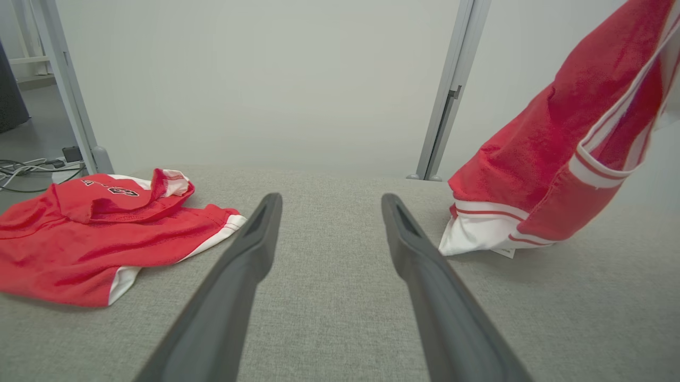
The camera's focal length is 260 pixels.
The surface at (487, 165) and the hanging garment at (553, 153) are 6cm apart.
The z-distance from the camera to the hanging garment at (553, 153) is 23cm.
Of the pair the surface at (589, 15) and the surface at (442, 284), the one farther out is the surface at (589, 15).
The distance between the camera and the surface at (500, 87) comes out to 67cm.
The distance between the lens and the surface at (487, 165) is 27cm.
